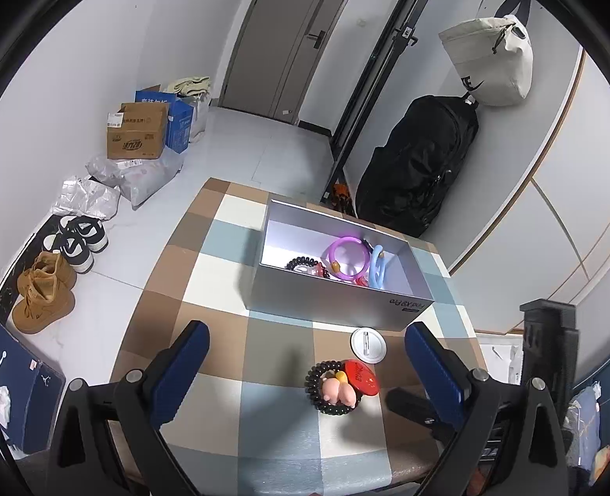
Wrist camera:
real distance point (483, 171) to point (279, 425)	624 mm
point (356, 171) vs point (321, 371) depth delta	1126 mm
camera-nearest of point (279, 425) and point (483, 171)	point (279, 425)
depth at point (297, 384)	178 mm
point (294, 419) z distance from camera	154 mm
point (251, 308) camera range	215 mm
